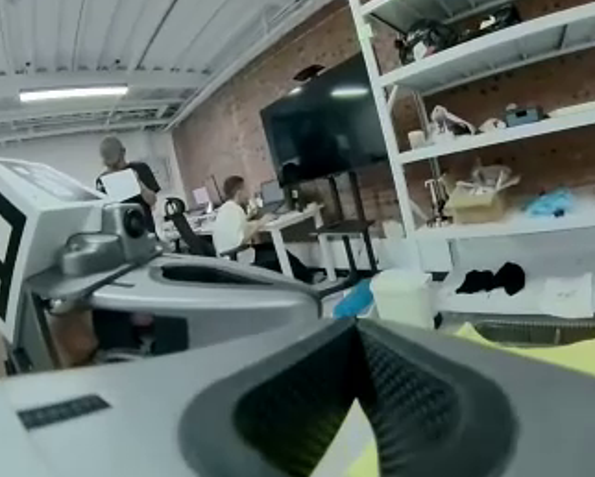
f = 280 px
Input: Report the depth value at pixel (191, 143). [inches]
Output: 169.7
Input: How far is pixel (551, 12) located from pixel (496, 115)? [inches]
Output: 29.0
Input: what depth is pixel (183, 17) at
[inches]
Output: 85.5
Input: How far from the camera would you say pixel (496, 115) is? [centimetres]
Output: 132.0
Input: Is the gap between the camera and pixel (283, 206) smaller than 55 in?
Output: nope
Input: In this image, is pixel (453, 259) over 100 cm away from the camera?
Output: yep
